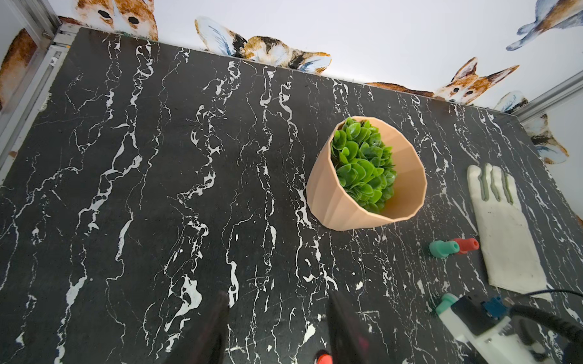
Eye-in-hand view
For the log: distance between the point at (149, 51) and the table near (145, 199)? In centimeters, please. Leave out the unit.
26.5
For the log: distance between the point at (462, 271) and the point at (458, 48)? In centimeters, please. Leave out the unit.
43.6
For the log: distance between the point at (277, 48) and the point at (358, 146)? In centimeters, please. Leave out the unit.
31.6
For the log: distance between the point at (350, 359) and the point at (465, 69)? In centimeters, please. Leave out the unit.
69.2
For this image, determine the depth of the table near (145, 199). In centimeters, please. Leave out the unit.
28.4
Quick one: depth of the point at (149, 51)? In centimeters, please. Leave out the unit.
37.5
